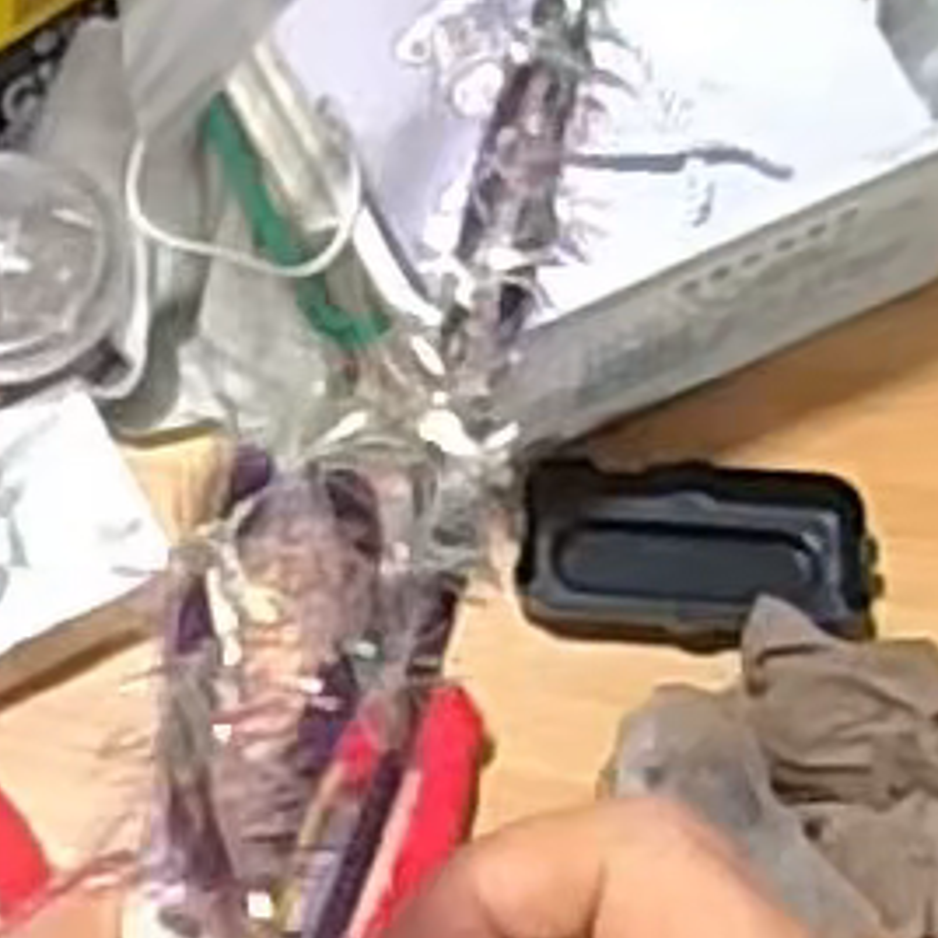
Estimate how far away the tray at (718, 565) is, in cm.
71.6
